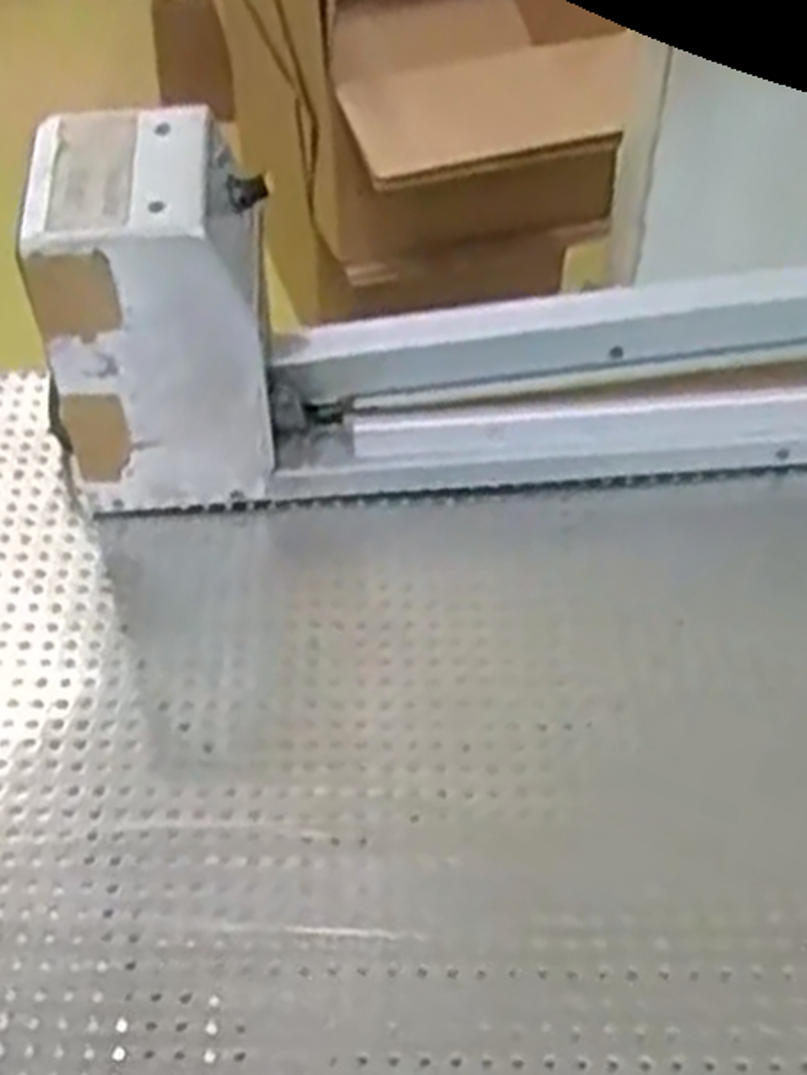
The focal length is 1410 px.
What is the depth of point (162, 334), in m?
0.726
